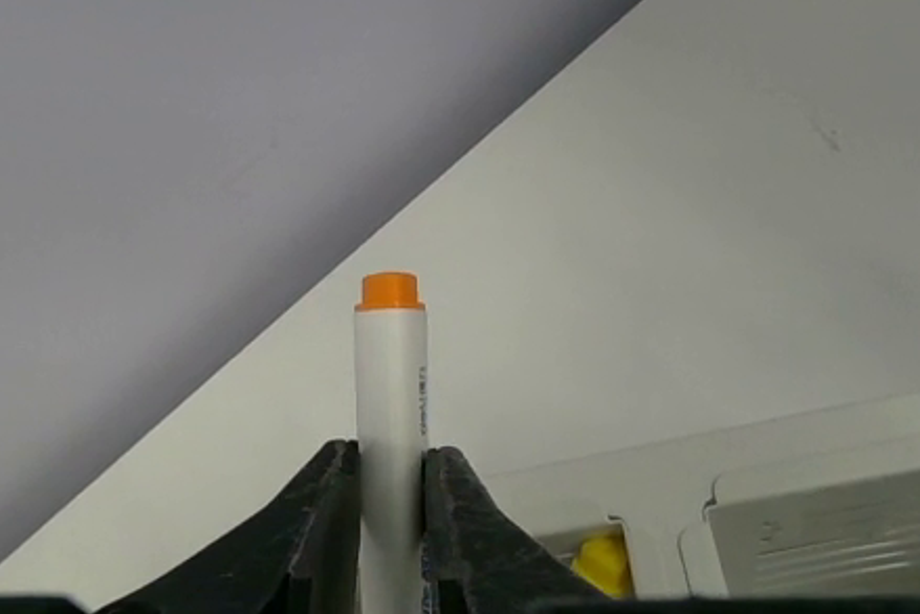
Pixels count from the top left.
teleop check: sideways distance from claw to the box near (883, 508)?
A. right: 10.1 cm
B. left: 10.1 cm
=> A
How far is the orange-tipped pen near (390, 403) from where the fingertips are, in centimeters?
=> 1.5 cm
